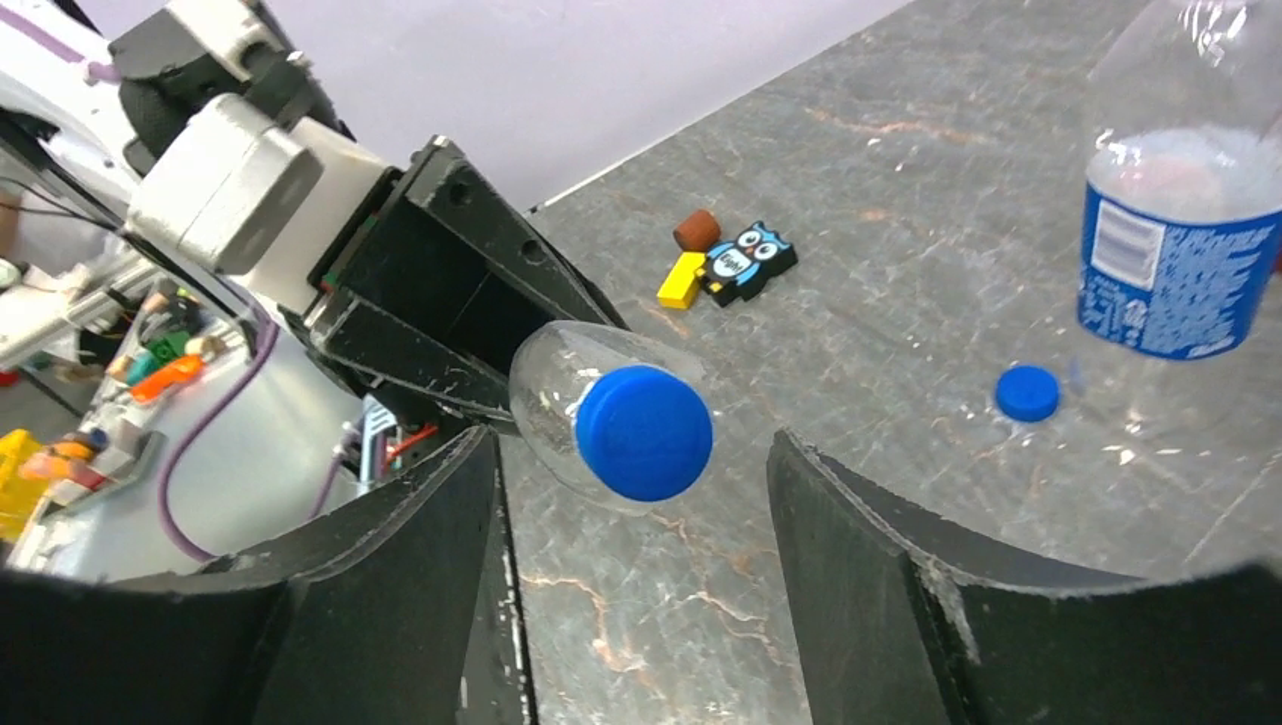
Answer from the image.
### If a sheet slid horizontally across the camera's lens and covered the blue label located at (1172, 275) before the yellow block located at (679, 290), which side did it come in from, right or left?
Right

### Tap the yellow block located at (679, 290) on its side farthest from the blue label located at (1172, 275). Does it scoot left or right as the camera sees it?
Right

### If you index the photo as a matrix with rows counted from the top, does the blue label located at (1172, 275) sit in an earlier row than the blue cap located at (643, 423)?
Yes

